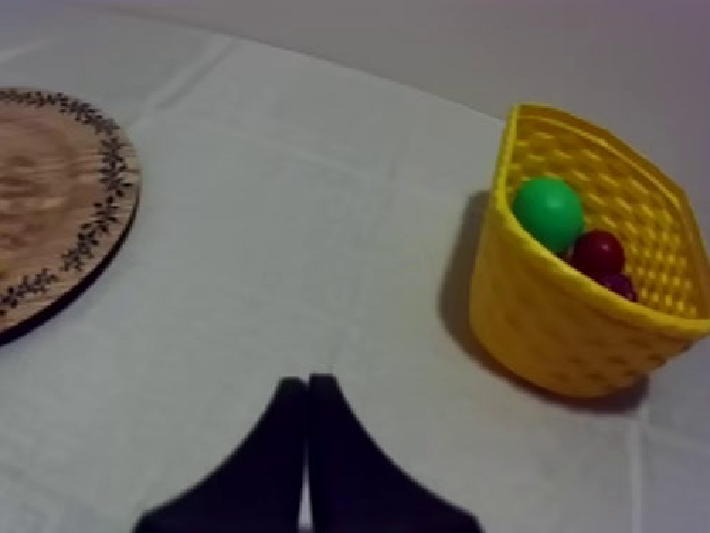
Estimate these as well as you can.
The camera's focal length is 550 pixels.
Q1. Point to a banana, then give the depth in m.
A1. I can't tell, because I don't see any banana.

Q2. What's the depth of the wooden board in this frame?
A2. 0.376 m

Q3. Say the depth of the point at (688,172).
A3. 0.598 m

Q4. Guess how far the point at (292,27) is from the lens.
A4. 0.591 m

